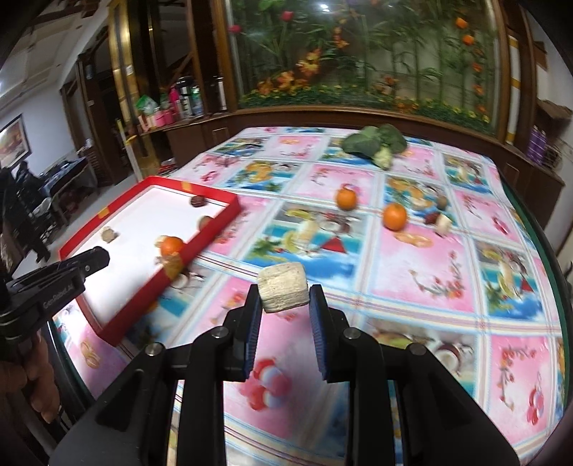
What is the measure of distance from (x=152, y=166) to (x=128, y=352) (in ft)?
7.656

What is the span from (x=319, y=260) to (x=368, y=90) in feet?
4.145

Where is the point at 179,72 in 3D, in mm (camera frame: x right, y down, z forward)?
(-963, -1511, 1451)

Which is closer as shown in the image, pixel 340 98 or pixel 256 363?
pixel 256 363

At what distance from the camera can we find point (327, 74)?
103.3 centimetres

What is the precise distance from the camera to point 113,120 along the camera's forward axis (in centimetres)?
253.3

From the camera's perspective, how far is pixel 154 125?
5.049 feet

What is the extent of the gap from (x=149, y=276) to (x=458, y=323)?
13.64 inches

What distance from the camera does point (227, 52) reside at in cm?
106.1

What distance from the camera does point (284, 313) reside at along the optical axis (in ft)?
0.635

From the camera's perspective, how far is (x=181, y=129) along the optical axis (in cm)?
140.5

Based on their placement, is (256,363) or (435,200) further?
(435,200)

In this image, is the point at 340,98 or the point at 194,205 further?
the point at 340,98

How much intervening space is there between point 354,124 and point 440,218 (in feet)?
3.543

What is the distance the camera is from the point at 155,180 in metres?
0.403

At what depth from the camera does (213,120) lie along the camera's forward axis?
134.9 centimetres

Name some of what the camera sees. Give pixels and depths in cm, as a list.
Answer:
- beige cake (283, 286): 11.4 cm
- tray (214, 229): 27.9 cm
- flowered tablecloth (429, 286): 19.0 cm

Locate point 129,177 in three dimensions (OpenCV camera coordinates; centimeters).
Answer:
(-259.9, -98.0, 294.8)
